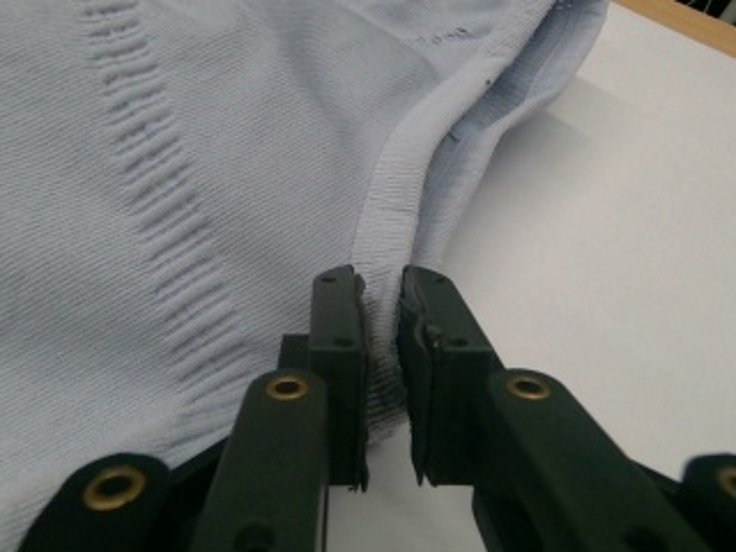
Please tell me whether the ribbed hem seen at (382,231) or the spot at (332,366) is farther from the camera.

The ribbed hem seen at (382,231).

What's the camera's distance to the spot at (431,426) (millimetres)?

Around 79 mm.

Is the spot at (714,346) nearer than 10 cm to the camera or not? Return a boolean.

False

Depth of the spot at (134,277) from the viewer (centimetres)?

Around 9.5 cm.

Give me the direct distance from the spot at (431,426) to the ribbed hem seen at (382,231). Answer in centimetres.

Around 5.2 cm.

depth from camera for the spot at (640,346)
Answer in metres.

Around 0.156 m.

